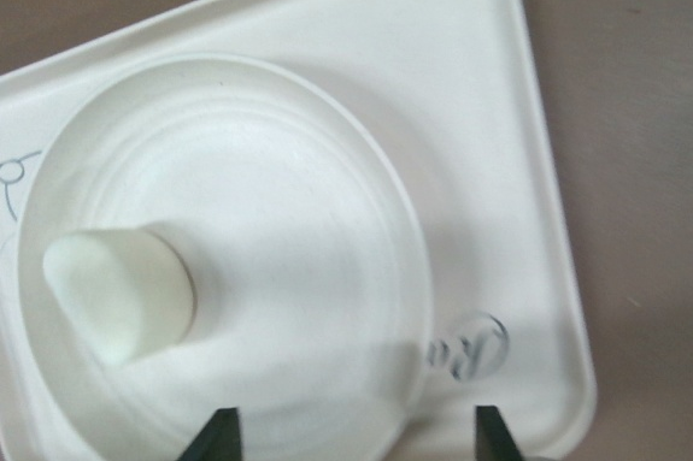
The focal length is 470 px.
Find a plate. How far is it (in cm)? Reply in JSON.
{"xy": [301, 261], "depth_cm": 21.2}
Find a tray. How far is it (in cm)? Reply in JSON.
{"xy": [529, 261], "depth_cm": 19.0}
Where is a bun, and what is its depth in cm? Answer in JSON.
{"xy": [119, 291], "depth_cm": 20.1}
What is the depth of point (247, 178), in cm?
21.5
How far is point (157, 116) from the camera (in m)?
0.22
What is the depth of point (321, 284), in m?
0.21
